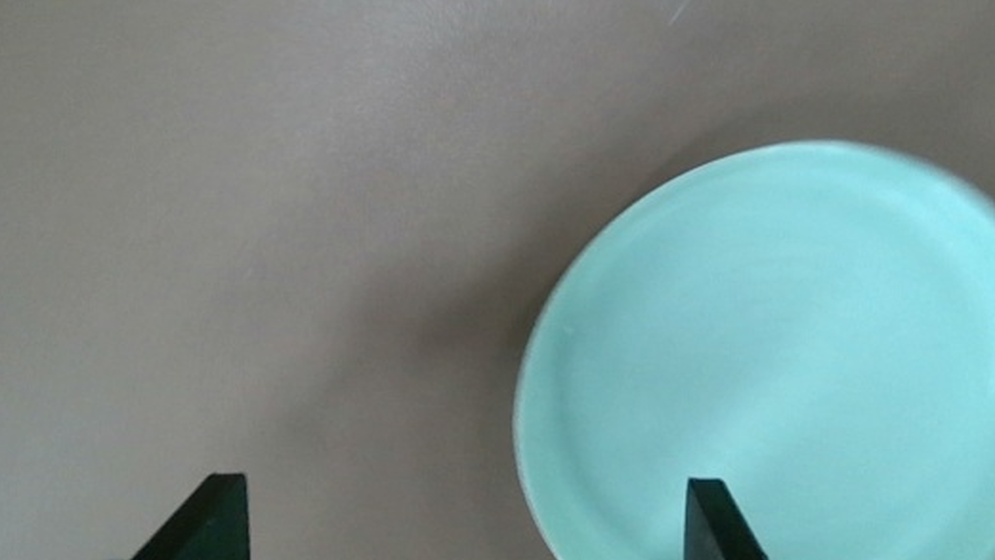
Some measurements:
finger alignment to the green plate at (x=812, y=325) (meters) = 0.108 to the right and 0.018 up
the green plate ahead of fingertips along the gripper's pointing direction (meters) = 0.082
